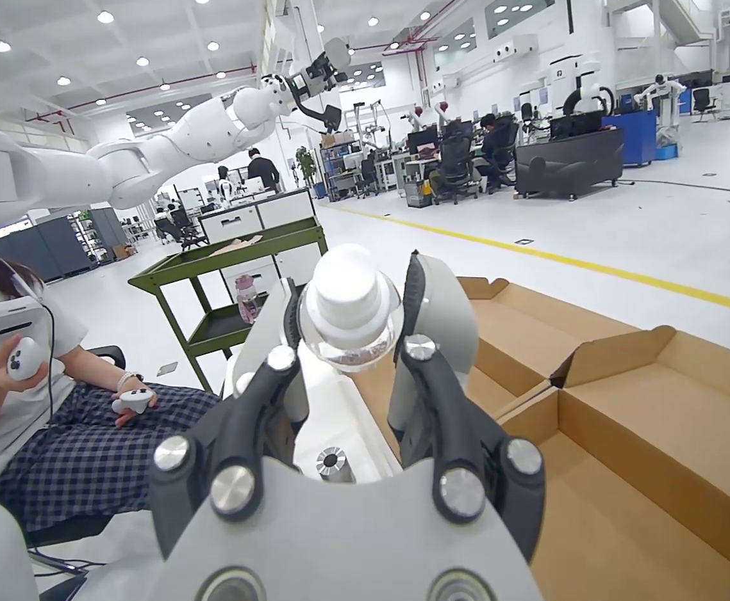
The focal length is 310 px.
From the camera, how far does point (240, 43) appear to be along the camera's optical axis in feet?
16.740

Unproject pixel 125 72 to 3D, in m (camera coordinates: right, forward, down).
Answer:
(-4.353, 4.928, -4.120)

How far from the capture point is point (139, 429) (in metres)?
0.699

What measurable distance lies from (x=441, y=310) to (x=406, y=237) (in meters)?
3.332

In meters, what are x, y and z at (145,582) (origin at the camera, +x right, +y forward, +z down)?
(-0.409, 0.547, 0.529)

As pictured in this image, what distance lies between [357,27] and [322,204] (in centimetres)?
340.3

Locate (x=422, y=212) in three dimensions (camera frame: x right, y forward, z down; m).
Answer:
(0.765, 4.237, -1.242)

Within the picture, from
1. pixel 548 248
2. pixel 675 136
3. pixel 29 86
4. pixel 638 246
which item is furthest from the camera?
pixel 29 86

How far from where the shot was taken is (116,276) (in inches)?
177.80

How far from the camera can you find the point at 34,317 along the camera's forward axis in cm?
62.5

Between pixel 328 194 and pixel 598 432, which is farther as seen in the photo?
pixel 328 194

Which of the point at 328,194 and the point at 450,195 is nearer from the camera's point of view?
the point at 450,195

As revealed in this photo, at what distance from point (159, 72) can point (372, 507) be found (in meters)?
7.858

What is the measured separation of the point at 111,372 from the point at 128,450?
0.249 m

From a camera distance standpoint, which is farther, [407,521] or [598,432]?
[598,432]

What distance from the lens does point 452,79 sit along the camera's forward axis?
5851mm

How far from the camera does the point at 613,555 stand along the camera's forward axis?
0.267 m

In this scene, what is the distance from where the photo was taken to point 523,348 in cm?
46.1

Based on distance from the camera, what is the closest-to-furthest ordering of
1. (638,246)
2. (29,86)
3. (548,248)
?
1. (638,246)
2. (548,248)
3. (29,86)

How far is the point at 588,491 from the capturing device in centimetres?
32.0

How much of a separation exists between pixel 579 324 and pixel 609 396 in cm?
23.8

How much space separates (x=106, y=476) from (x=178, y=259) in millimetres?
882

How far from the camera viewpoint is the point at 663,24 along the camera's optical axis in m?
2.967
